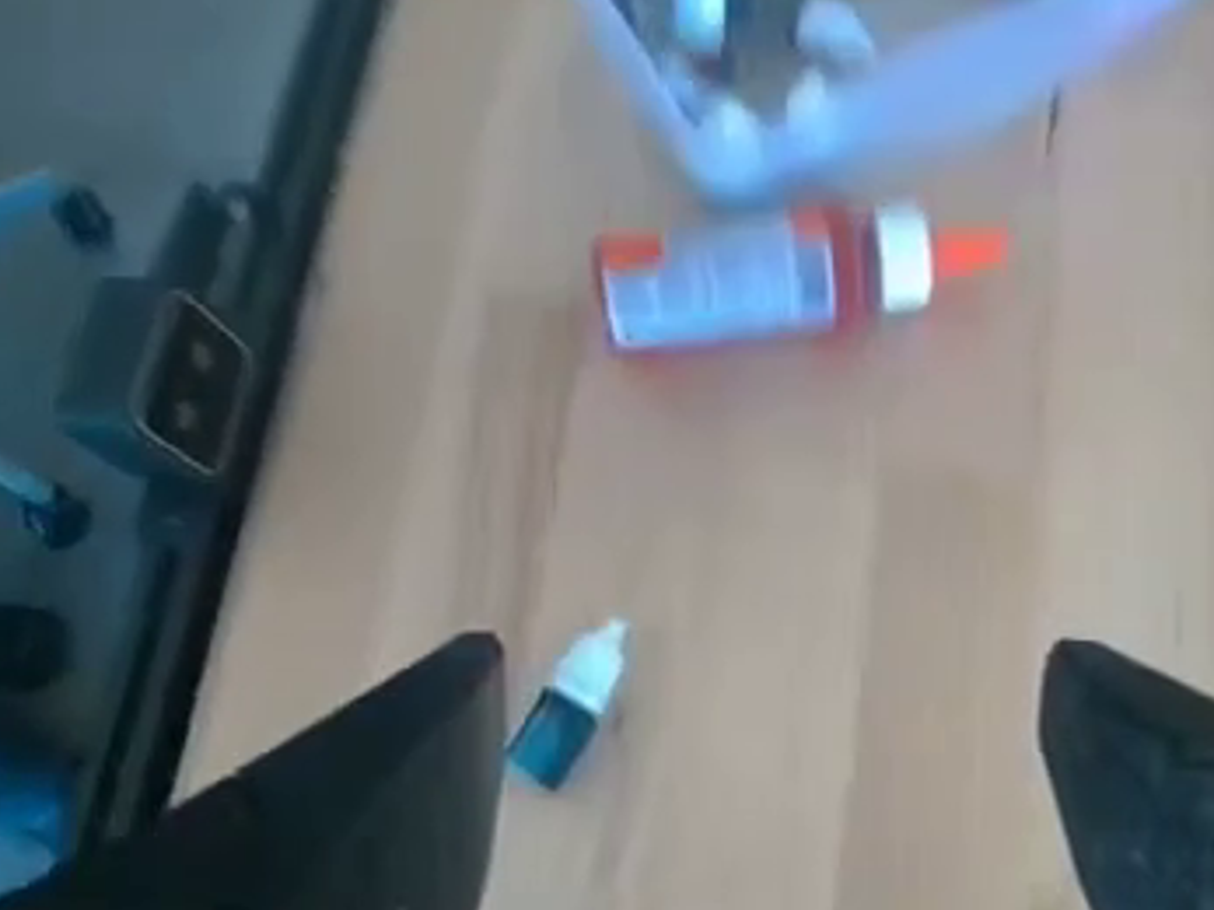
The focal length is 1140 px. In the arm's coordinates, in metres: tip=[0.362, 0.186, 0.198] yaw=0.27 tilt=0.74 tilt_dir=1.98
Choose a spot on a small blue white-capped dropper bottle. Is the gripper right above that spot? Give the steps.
Small blue white-capped dropper bottle: pixel (575, 705)
Where the gripper would land: (799, 863)
Error right in the image ≈ -0.057 m
Error up in the image ≈ 0.040 m
Image right, in the arm's axes = (cos(yaw), sin(yaw)) = (cos(0.27), sin(0.27)) = (0.964, 0.267)
Image up, in the arm's axes = (-sin(yaw), cos(yaw)) = (-0.267, 0.964)
Move = error right * image right + error up * image up = -0.057 * (0.964, 0.267) + 0.040 * (-0.267, 0.964) = (-0.066, 0.023) m
Target = tip + move = (0.362, 0.186) + (-0.066, 0.023) = (0.296, 0.209) m
Length of the move = sqrt((-0.066)^2 + 0.023^2) = 0.070 m
Lined up (within 0.02 m)? 0.070 >= 0.02, so no
